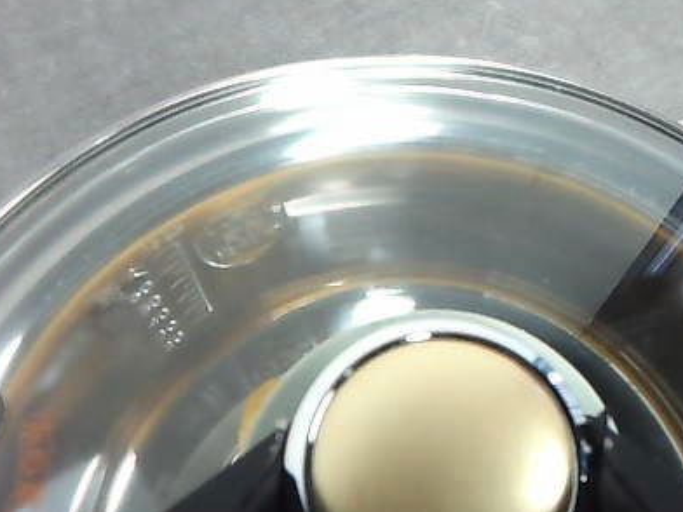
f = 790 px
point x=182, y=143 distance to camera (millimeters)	213
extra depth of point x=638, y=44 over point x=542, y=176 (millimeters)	188
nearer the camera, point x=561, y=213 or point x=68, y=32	point x=561, y=213
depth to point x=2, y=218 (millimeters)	205
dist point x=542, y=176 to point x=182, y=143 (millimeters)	95
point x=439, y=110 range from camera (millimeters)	215
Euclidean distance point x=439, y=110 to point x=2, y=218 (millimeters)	113
